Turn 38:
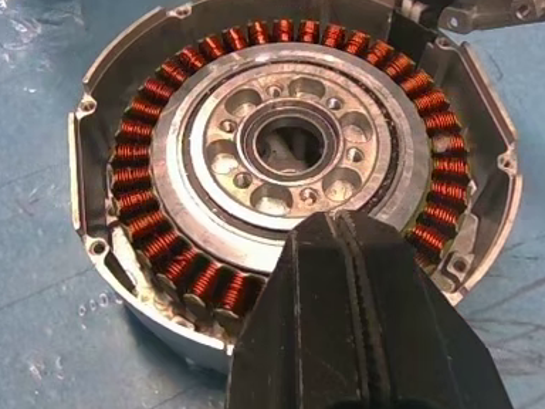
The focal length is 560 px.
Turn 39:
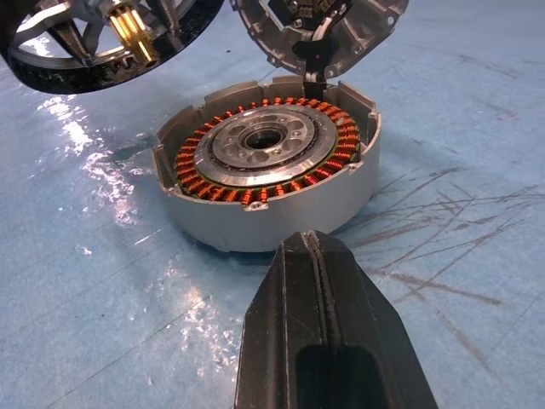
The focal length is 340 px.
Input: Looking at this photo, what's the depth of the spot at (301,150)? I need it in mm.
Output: 132 millimeters
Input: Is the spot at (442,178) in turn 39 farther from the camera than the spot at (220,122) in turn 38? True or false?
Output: True
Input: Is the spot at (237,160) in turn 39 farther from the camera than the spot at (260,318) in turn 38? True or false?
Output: True
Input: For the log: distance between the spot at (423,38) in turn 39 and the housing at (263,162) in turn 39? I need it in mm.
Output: 212 millimeters
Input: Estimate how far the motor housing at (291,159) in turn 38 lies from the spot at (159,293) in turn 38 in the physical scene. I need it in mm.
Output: 42 millimeters
